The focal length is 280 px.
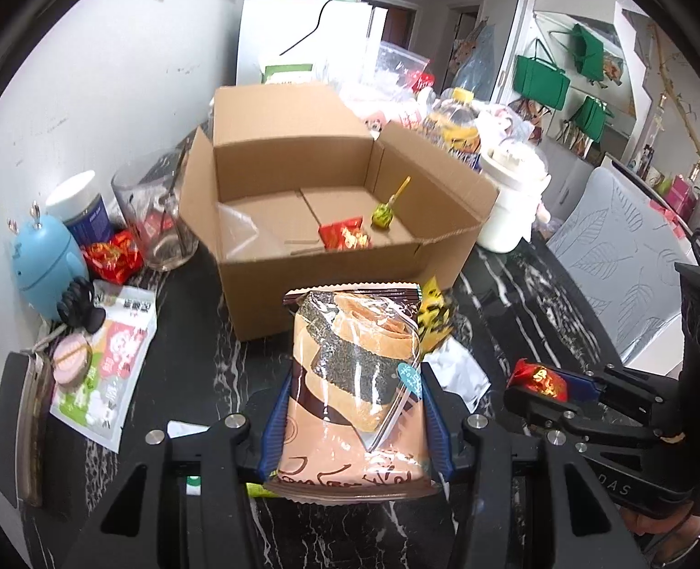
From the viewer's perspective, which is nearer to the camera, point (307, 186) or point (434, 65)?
point (307, 186)

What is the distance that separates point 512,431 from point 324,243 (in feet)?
0.896

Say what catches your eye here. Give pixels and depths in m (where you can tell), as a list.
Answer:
- brown seaweed-roll packet [355,393]: 0.098 m
- lollipop [383,215]: 0.337 m
- open cardboard box [327,224]

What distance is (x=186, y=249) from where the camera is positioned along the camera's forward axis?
243 mm

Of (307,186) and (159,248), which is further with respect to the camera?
(307,186)

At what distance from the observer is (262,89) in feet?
1.368

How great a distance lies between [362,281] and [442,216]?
0.144m

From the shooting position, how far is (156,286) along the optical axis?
0.785ft

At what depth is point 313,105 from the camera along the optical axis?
15.77 inches

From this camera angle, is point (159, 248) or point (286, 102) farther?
point (286, 102)

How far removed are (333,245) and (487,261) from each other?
8.50 inches

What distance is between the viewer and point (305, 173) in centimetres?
37.9

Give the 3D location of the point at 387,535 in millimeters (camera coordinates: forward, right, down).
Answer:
(128, 25, 164)

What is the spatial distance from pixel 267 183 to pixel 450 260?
26.7 cm

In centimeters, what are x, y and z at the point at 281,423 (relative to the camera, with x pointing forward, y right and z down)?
(8.5, -2.4, 4.7)

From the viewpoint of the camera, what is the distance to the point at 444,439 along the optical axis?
0.070 m

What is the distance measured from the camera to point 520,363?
149 mm

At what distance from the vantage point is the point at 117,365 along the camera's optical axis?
0.557ft
